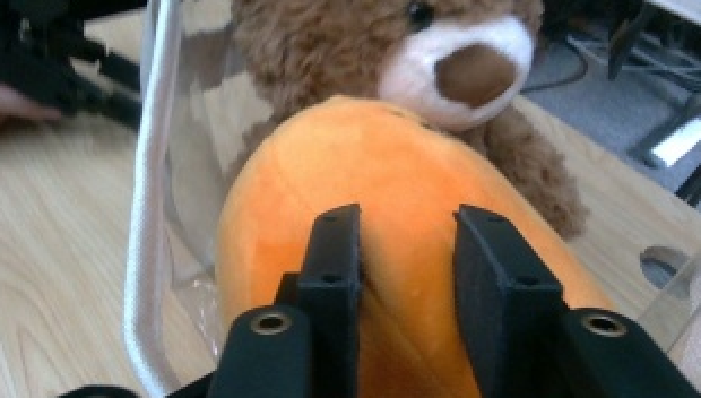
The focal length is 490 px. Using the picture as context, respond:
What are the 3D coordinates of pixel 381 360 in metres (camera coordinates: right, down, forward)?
(0.006, 0.031, 0.093)

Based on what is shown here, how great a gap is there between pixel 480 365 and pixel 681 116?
6.259 ft

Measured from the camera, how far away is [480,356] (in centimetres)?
8.3

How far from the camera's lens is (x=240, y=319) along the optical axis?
0.07 metres

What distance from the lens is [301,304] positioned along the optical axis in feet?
0.24

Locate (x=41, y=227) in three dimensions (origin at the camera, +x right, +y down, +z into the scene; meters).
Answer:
(-0.214, 0.020, 0.342)

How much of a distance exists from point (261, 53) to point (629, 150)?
5.111 ft

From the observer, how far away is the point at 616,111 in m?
1.61

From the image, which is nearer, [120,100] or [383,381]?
[383,381]

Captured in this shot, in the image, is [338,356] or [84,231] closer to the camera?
[338,356]

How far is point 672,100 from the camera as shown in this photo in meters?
1.69

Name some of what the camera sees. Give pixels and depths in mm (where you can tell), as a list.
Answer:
- brown teddy bear [378,23]: 173 mm
- orange plush toy [390,168]

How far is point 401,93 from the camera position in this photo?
0.584 ft

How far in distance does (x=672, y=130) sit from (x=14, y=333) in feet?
5.86

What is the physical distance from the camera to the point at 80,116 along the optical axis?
0.43 m

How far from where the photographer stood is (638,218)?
0.41 m

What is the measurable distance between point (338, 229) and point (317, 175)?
2.7cm

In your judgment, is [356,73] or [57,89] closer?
[356,73]
